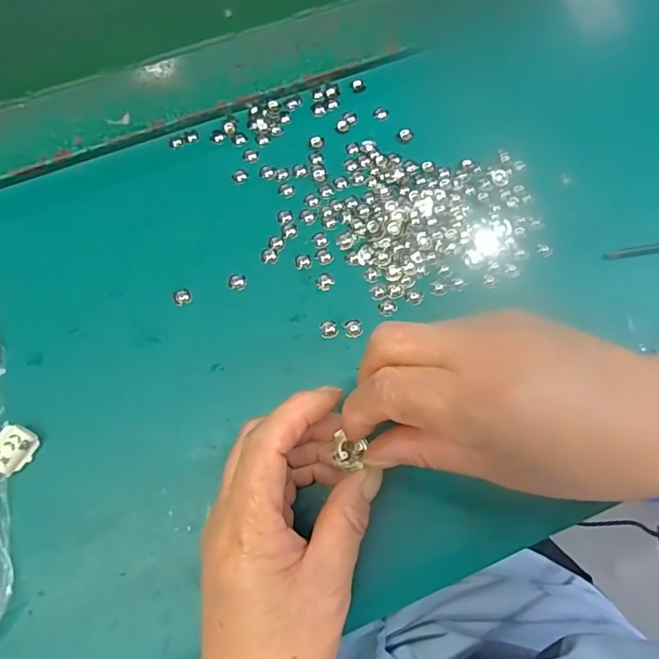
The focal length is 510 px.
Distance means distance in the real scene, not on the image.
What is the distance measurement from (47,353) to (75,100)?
0.545ft

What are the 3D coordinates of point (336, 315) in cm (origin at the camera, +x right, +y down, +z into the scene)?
(0.4, -0.8, 29.6)

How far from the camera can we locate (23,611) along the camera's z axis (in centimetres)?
24.4

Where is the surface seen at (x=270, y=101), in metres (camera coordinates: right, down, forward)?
(-0.039, -0.149, 0.338)

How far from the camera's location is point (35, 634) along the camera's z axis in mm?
242

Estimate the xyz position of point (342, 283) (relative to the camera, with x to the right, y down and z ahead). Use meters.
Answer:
(0.008, -0.027, 0.301)

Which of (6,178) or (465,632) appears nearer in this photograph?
(6,178)

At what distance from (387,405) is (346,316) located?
0.115m

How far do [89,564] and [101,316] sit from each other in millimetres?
130

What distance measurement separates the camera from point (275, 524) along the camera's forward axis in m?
0.196

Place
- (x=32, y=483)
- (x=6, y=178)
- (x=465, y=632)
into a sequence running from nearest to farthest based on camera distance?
(x=32, y=483)
(x=6, y=178)
(x=465, y=632)

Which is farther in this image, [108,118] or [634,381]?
[108,118]

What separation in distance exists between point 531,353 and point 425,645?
0.815ft

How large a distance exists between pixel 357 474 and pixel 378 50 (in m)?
0.278

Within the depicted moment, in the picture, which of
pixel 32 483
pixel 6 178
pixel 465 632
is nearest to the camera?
pixel 32 483

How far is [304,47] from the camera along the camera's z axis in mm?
341

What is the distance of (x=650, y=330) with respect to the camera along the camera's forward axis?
0.294m

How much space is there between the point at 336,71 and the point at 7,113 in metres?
0.212

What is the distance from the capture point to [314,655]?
0.193 m

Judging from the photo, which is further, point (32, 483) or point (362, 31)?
point (362, 31)

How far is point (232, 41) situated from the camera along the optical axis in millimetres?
346

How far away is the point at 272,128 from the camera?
33.3 cm

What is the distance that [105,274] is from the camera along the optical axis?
0.301 meters
